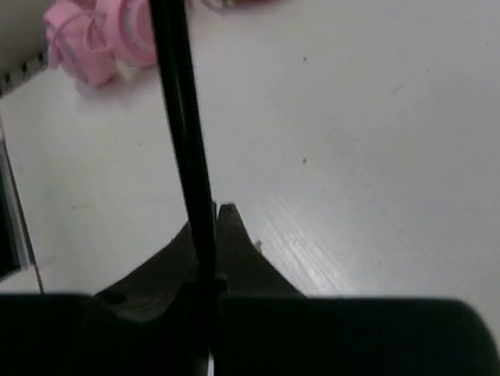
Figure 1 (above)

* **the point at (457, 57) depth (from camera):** 16.8 inches
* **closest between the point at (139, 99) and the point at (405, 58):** the point at (405, 58)
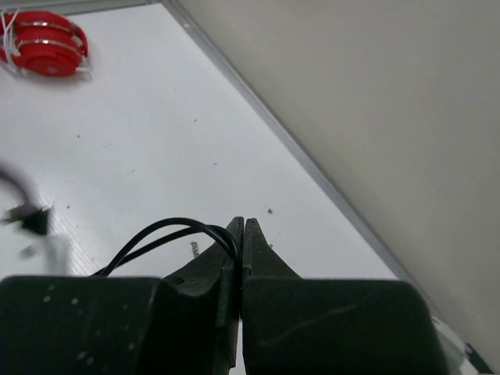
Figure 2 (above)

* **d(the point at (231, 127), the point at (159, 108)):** 6.0 inches
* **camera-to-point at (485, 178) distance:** 19.2 inches
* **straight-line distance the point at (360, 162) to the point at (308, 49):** 9.9 inches
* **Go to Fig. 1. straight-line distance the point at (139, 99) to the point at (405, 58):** 11.6 inches
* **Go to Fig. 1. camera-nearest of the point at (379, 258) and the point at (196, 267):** the point at (196, 267)
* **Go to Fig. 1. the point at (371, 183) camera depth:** 15.4 inches
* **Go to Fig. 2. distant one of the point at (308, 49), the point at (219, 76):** the point at (219, 76)
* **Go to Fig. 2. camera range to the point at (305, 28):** 23.0 inches
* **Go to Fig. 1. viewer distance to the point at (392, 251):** 14.0 inches
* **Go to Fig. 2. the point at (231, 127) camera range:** 26.1 inches
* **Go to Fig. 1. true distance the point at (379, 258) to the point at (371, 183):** 2.6 inches
